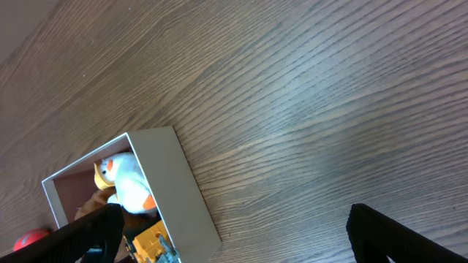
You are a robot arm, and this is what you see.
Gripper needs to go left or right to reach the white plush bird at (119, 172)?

Left, as far as I can tell.

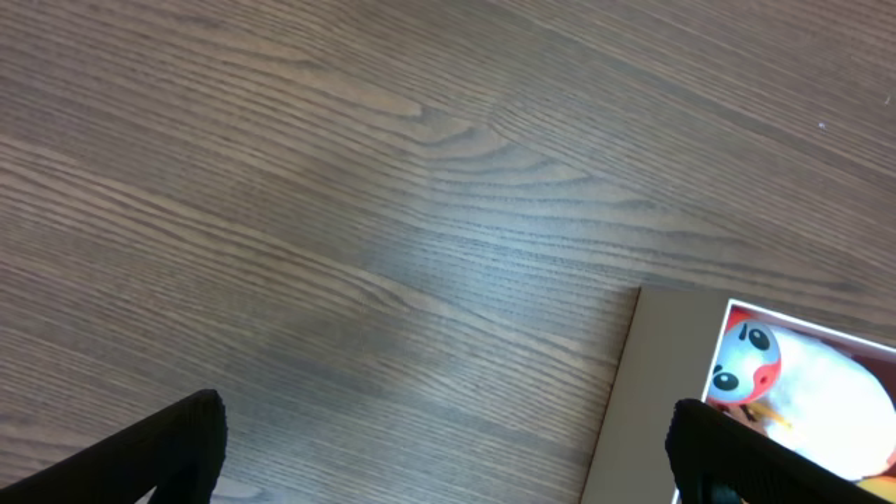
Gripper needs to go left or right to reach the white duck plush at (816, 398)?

Right, as far as I can tell.

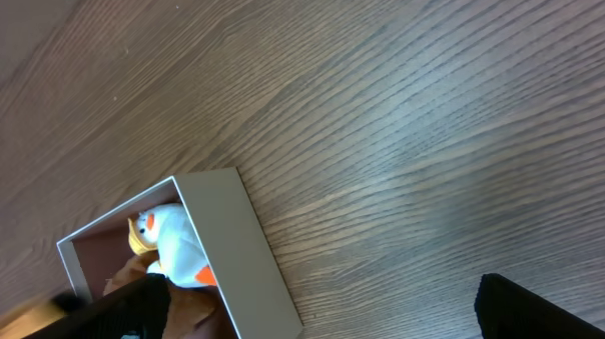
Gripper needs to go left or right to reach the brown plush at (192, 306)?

Left, as far as I can tell.

